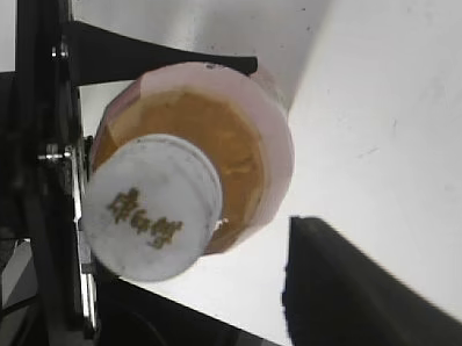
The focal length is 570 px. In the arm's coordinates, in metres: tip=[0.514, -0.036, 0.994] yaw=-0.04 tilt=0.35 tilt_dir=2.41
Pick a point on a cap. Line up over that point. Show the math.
Cap: pixel (149, 208)
Where the gripper would land: (144, 262)
Gap right in the image ~ 0.002 m
Gap up in the image ~ 0.014 m
Image right, in the arm's axes = (cos(yaw), sin(yaw)) = (cos(-0.04), sin(-0.04)) = (0.999, -0.040)
Image up, in the arm's axes = (-sin(yaw), cos(yaw)) = (0.040, 0.999)
Move = gap right * image right + gap up * image up = 0.002 * (0.999, -0.040) + 0.014 * (0.040, 0.999) = (0.003, 0.014) m
Target = tip + move = (0.514, -0.036) + (0.003, 0.014) = (0.517, -0.022) m
Distance to move = sqrt(0.003**2 + 0.014**2) = 0.014 m
Already lined up (within 0.02 m)? 0.014 < 0.02, so yes
